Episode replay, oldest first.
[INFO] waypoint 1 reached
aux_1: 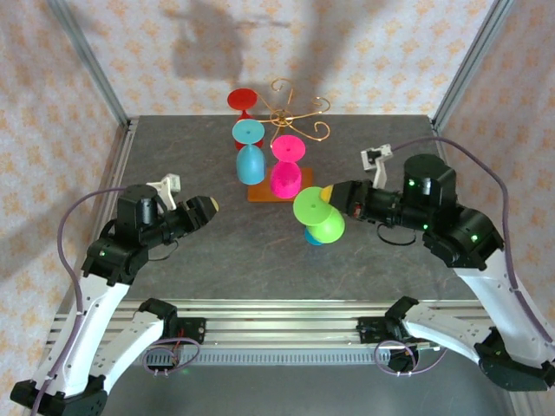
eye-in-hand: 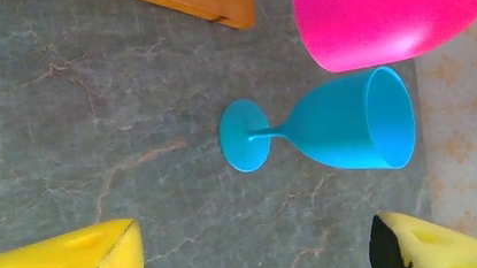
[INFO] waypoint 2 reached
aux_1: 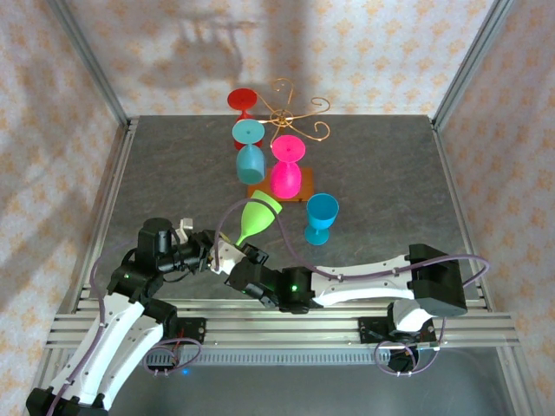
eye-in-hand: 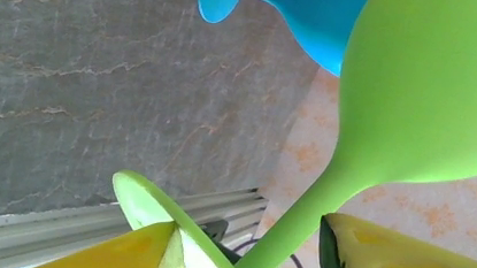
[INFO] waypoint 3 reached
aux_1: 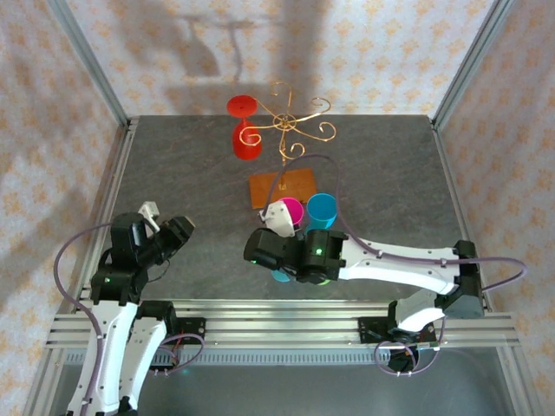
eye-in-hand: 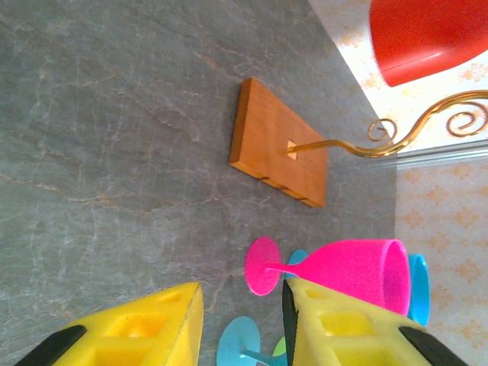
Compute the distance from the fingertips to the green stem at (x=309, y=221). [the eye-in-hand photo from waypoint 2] It measures 2.5 centimetres.
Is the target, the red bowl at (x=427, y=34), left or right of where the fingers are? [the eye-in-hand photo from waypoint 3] The red bowl at (x=427, y=34)? right.
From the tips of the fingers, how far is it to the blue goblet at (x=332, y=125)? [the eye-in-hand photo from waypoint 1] Approximately 27.3 centimetres.
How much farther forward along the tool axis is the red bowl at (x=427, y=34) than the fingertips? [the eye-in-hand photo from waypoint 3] 19.1 centimetres.
